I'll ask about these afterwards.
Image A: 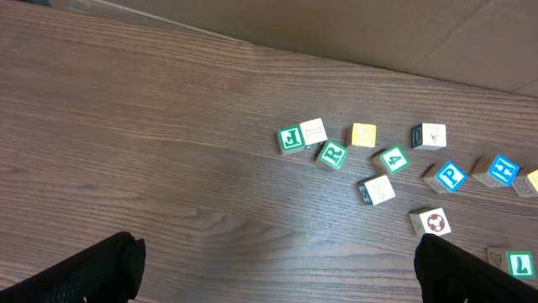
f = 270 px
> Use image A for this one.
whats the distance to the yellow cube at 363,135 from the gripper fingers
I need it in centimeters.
29.3 centimeters
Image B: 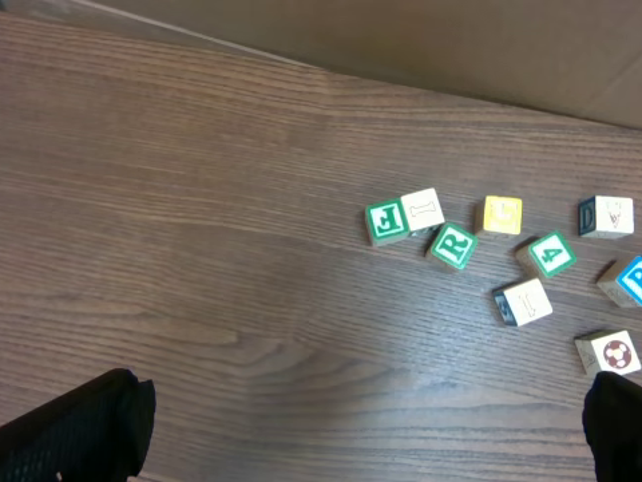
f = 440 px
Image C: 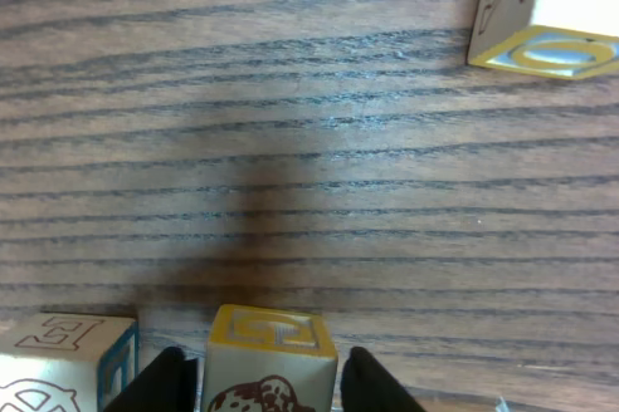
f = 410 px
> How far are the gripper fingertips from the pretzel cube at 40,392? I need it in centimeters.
4.9 centimeters
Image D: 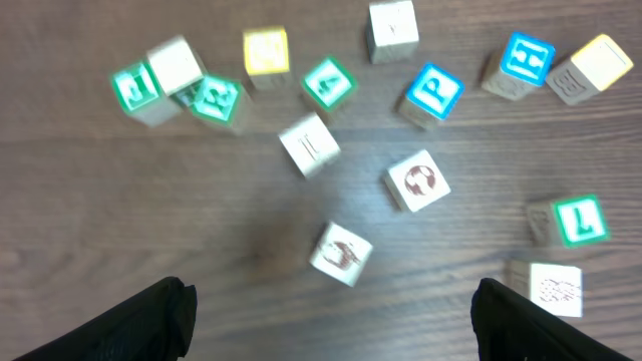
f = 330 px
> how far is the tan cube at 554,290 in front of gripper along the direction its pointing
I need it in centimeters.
8.2 centimeters
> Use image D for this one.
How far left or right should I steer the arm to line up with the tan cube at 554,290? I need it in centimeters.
14.8 centimeters right
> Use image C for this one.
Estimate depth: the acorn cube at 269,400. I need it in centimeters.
8.7 centimeters
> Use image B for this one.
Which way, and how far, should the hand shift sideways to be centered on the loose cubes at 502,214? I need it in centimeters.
12.2 centimeters right
